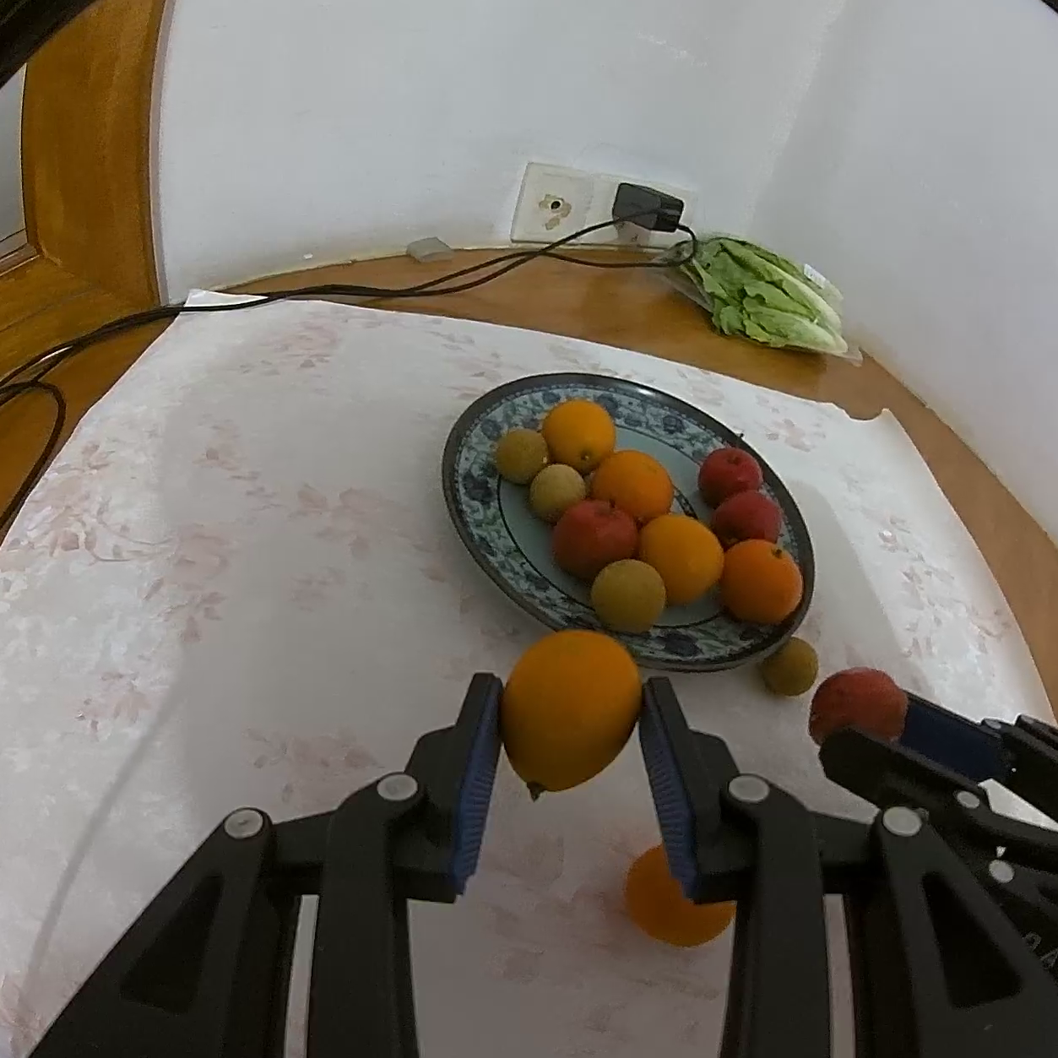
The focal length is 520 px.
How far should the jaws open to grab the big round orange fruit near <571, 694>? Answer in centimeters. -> approx. 3.5 cm
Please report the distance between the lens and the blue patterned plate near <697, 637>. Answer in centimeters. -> approx. 19.5 cm
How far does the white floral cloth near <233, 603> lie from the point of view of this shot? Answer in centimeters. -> approx. 15.8 cm
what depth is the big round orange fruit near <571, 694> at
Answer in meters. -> approx. 0.106 m
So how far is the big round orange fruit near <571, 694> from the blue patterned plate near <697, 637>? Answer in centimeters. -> approx. 10.2 cm
